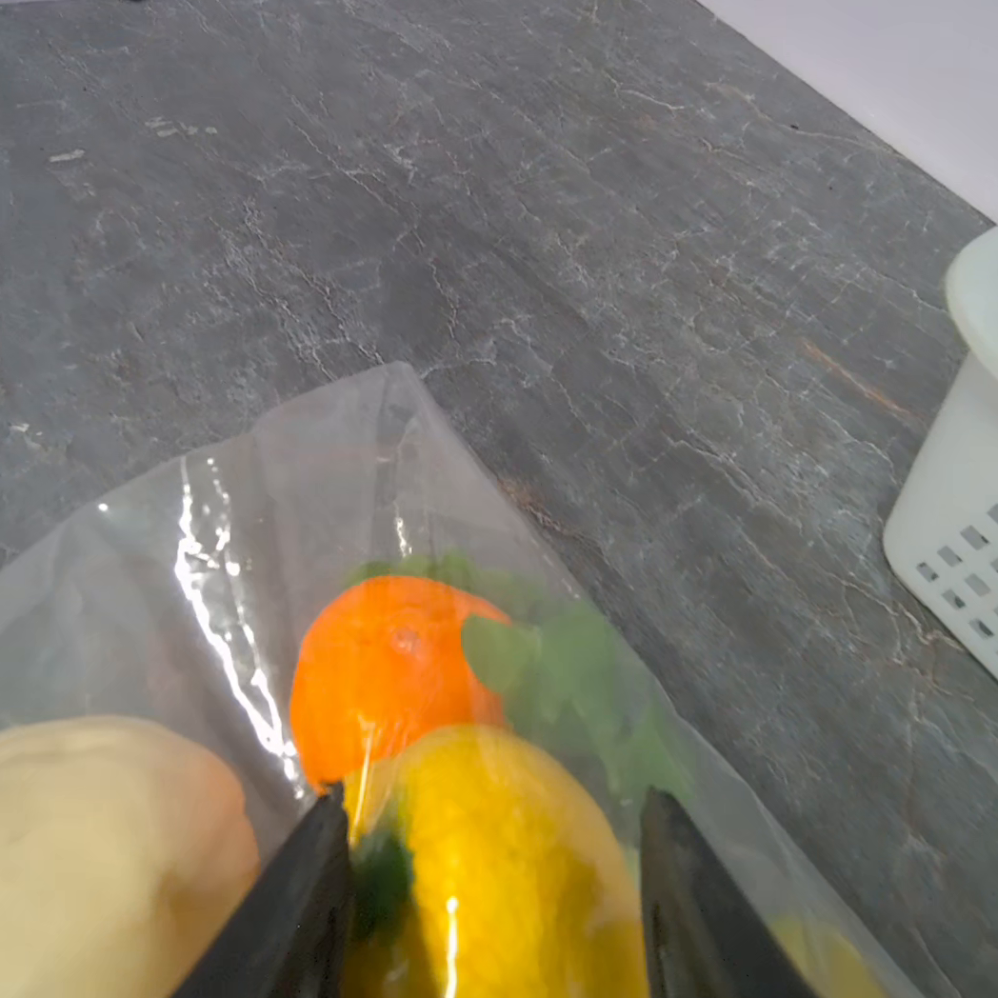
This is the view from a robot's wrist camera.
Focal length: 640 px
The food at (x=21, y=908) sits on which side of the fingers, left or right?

left

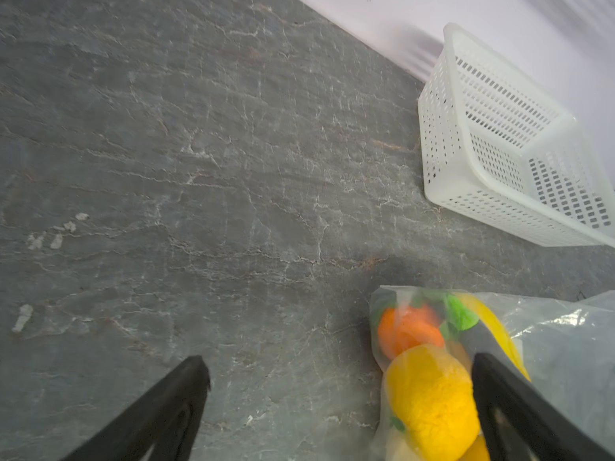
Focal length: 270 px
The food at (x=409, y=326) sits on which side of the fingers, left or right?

right

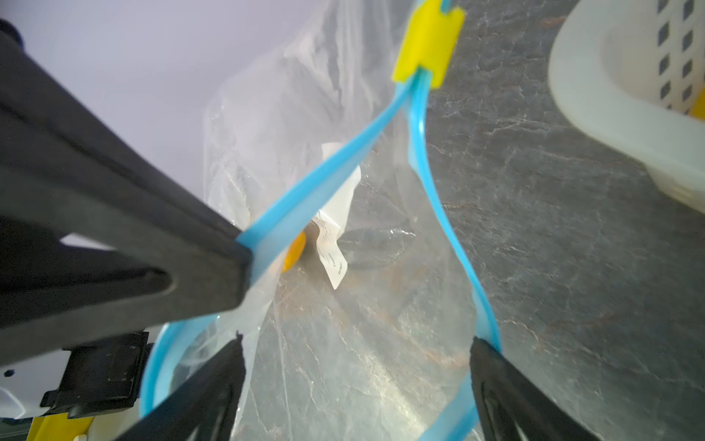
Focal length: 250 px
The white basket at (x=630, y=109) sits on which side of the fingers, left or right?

right

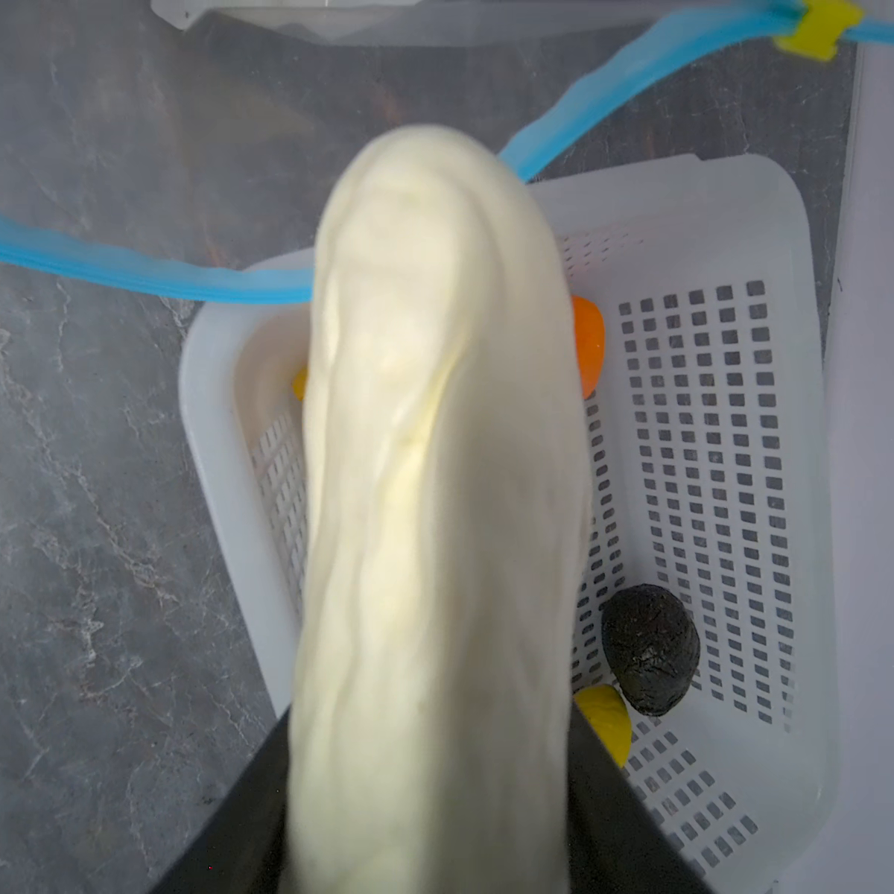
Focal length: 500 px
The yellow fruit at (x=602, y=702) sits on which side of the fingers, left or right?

right

